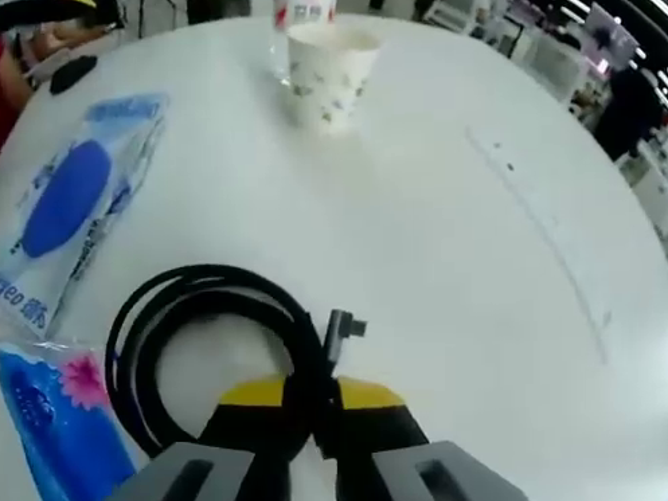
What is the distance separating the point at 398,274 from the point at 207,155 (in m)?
0.160

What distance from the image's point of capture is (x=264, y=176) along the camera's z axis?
0.188m

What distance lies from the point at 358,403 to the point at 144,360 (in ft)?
0.344

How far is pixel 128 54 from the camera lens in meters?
0.291

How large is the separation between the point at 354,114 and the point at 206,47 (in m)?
0.263

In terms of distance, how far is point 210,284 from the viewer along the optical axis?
137mm

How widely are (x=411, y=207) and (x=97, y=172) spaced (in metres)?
0.237

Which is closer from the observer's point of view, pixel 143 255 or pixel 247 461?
pixel 247 461

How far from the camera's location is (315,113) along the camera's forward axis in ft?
0.676

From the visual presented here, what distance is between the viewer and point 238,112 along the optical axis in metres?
0.222

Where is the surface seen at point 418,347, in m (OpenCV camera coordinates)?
(0.048, 0.053, 0.147)

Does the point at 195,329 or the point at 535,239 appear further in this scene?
the point at 535,239

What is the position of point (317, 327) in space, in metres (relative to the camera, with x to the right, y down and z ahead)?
(-0.008, 0.040, 0.144)

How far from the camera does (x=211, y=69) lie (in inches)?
10.42

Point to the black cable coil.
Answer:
(211,353)

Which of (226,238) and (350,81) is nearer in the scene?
(226,238)

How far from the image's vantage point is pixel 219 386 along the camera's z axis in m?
0.119

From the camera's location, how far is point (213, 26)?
0.361 meters
